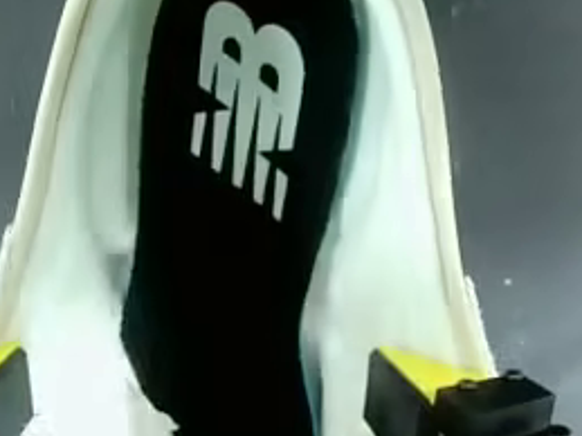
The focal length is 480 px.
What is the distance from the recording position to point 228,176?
139 mm

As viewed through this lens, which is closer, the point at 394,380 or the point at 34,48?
the point at 394,380

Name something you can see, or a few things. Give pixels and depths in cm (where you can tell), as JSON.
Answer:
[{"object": "white shoe", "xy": [403, 140]}, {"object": "black insole", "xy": [234, 187], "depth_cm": 14.0}]

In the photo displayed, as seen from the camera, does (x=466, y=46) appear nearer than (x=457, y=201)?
Yes

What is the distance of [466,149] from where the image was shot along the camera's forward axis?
0.180m

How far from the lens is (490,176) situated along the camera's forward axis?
18.5 cm

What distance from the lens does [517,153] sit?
0.600 ft

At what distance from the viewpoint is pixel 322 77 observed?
0.425 feet

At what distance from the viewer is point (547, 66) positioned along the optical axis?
0.171m

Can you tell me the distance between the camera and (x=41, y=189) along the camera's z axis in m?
0.093

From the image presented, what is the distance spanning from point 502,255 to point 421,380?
13.0 centimetres

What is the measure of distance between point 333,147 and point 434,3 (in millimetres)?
77

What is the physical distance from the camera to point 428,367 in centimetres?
9.4

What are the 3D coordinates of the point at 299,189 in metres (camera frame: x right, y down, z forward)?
(0.003, -0.008, 0.140)

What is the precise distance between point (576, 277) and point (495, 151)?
3.41 inches

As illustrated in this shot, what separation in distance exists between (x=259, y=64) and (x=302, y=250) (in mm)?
57

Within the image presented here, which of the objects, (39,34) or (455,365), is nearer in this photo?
(455,365)

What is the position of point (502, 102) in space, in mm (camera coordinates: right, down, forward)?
(87, -44, 175)
